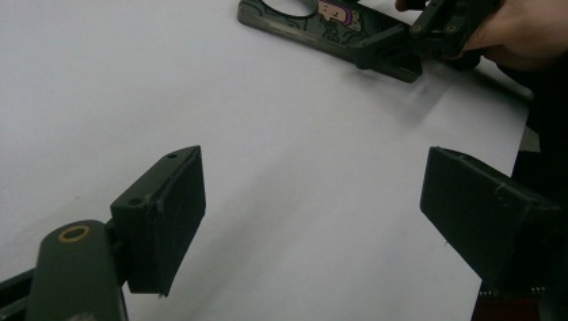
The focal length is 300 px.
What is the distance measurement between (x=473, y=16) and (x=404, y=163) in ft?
0.378

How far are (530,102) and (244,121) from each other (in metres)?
0.300

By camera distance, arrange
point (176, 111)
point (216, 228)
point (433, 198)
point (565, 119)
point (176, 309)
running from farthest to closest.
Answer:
point (565, 119) → point (176, 111) → point (216, 228) → point (176, 309) → point (433, 198)

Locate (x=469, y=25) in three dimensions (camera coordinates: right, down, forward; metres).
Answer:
(0.131, -0.095, 0.206)

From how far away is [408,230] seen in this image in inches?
7.01

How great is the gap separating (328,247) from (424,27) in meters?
0.163

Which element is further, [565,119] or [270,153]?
[565,119]

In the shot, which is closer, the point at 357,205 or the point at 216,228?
the point at 216,228

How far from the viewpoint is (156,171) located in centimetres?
7.8

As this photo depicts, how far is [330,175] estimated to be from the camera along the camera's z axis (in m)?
0.183

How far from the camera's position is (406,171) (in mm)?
203

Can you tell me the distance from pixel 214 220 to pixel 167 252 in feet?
0.257

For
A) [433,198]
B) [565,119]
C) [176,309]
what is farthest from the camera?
[565,119]

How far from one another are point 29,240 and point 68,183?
2.8 cm

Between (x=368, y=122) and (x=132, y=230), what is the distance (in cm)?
18.7

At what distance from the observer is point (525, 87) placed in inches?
11.33

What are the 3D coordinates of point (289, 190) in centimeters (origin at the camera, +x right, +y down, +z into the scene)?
(0.3, 1.7, 16.9)

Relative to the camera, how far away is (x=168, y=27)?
21.0cm

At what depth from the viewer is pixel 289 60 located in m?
0.228

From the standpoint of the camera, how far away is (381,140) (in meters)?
0.212

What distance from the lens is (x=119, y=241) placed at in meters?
0.063

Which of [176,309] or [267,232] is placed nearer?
[176,309]

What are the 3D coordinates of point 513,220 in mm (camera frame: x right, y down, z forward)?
(55, 14, 70)
